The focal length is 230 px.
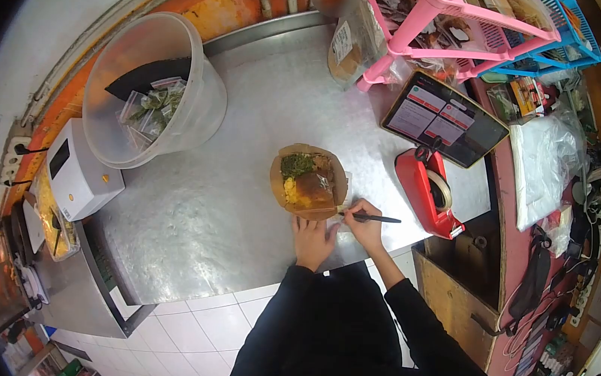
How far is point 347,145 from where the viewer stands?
477 mm

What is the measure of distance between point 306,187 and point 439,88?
31.6cm

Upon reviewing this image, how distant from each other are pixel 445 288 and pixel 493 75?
923mm

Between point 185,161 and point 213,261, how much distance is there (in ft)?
0.79

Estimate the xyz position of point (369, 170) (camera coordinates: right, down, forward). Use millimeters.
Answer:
(147, -38, 479)

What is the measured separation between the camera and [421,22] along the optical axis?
0.18m

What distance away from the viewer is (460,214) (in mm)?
483

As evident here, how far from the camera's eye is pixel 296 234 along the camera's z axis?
1.577 ft

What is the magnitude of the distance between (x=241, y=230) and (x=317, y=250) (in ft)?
0.58

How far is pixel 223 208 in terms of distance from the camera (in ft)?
1.62

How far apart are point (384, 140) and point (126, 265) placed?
768mm

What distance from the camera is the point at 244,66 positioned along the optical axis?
459mm

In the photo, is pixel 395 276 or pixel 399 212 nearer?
pixel 395 276

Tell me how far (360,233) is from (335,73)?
1.096 ft

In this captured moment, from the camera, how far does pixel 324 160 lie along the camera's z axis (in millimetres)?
437

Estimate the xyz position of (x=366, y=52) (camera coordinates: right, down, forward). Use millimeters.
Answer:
(93, -201, 290)

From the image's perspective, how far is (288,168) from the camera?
1.446ft

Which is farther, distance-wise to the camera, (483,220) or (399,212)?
(483,220)

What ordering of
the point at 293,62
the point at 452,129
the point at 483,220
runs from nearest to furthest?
the point at 452,129
the point at 293,62
the point at 483,220

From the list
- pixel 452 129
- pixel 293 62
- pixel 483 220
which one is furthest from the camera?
pixel 483 220

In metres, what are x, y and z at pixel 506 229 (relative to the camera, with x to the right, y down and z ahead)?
(0.581, 0.112, 0.449)

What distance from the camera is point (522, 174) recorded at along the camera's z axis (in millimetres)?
409
